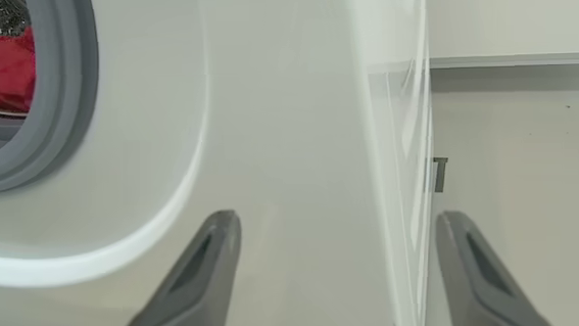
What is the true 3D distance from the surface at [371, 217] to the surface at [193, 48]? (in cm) Around 12.1 centimeters
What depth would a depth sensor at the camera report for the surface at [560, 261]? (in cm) Around 55.0 centimeters
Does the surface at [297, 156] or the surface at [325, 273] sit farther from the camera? The surface at [325, 273]
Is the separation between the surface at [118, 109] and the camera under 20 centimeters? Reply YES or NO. NO
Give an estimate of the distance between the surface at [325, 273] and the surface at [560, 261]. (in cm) Around 38.7 centimeters
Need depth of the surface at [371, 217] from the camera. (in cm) Around 26.2 centimeters
